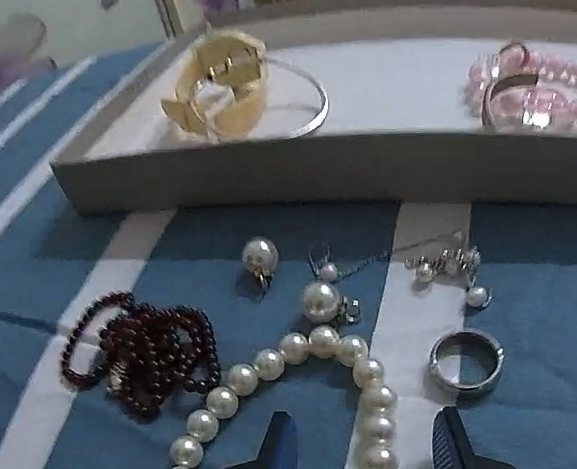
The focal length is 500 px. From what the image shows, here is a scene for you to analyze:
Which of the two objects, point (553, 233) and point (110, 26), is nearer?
point (553, 233)

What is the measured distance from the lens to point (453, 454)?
91 millimetres

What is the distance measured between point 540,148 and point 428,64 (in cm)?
15.1

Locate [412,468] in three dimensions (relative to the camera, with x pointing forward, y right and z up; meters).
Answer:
(0.118, 0.032, -0.062)

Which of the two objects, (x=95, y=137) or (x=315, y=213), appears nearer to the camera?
(x=315, y=213)

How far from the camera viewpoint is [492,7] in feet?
1.01

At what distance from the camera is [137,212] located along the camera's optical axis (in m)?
0.24

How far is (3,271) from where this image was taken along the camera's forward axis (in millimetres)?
241

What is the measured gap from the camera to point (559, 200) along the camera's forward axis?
0.568 ft

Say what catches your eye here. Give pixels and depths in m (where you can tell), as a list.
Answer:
- pink beaded bracelet [536,87]
- loop-shaped white pearl bracelet [376,428]
- plain silver metal ring [466,364]
- pale yellow wristwatch [218,92]: 0.266 m
- shallow grey cardboard tray [408,175]: 0.186 m
- thin silver bangle [314,108]

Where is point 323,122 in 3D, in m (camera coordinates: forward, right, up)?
(0.259, 0.017, 0.060)

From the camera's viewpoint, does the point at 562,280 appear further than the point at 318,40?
No

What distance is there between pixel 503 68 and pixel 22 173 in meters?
0.33

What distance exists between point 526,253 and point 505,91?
0.10 metres

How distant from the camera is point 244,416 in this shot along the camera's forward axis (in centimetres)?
14.3

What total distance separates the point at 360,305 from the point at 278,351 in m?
0.03

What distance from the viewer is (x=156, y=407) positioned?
0.496 ft

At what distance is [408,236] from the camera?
18.3 centimetres
